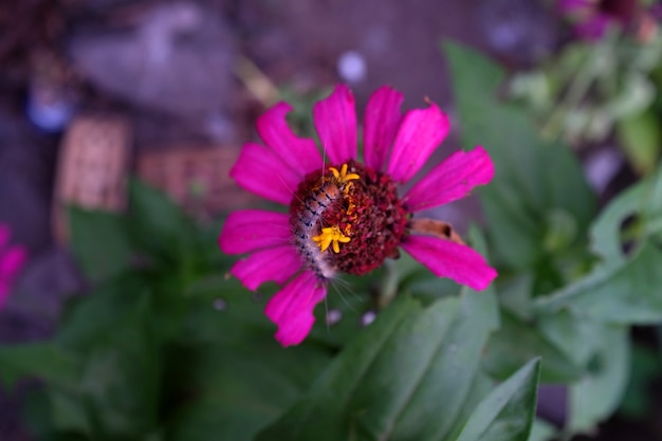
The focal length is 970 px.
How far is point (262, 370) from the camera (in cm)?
24.8
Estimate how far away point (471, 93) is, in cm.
28.0
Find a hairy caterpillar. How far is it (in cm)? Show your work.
Pixel: (314, 222)
Edges: (310, 269), (324, 178)
Span in pixels = sqrt((324 - 310)^2 + (269 - 178)^2) = 92 px
Physical span: about 1.8 cm
Distance = focal length * physical span / span in pixels = 970 * 1.8 / 92 = 19.0 cm
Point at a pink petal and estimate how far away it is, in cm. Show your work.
Pixel: (451, 260)
Edges: (403, 240), (493, 279)
Span in pixels = sqrt((493 - 403)^2 + (279 - 240)^2) = 98 px
Physical span: about 1.9 cm
Distance = focal length * physical span / span in pixels = 970 * 1.9 / 98 = 18.8 cm
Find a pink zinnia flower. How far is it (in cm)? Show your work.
Pixel: (348, 203)
Edges: (225, 252), (481, 148)
Span in pixels = sqrt((481 - 225)^2 + (252 - 148)^2) = 276 px
Physical span: about 5.6 cm
Distance = focal length * physical span / span in pixels = 970 * 5.6 / 276 = 19.7 cm
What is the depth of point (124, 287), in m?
0.295
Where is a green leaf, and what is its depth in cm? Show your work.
Pixel: (517, 167)
Edges: (458, 44), (557, 252)
Span in pixels = sqrt((557 - 458)^2 + (252 - 44)^2) = 230 px
Physical span: about 6.9 cm
Distance = focal length * physical span / span in pixels = 970 * 6.9 / 230 = 29.1 cm
